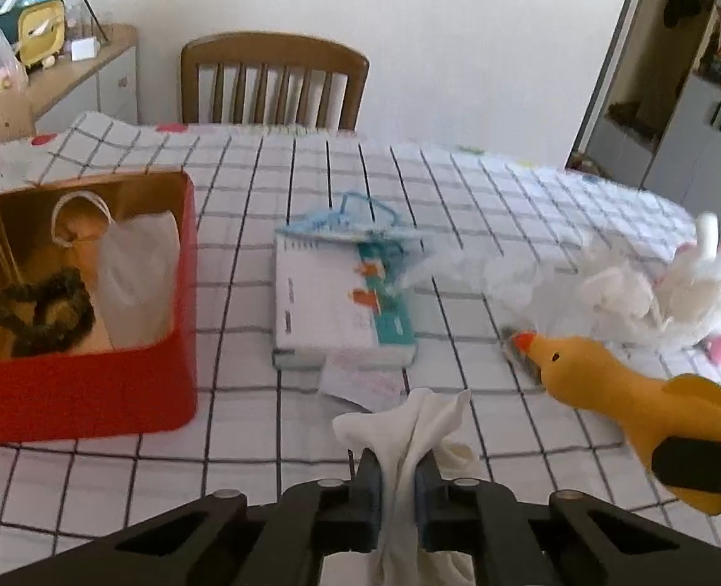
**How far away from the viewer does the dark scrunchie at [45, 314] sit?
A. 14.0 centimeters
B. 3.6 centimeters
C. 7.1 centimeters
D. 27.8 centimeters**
D.

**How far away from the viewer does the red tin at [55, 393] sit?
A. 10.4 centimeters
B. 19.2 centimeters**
B.

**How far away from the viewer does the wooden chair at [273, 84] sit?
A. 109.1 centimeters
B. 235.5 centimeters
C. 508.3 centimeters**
A.

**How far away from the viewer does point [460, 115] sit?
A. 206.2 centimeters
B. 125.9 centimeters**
B.

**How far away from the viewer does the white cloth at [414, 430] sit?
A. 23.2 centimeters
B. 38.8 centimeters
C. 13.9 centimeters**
C.

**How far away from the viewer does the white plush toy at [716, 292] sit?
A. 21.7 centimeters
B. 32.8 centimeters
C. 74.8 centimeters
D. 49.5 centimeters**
B.

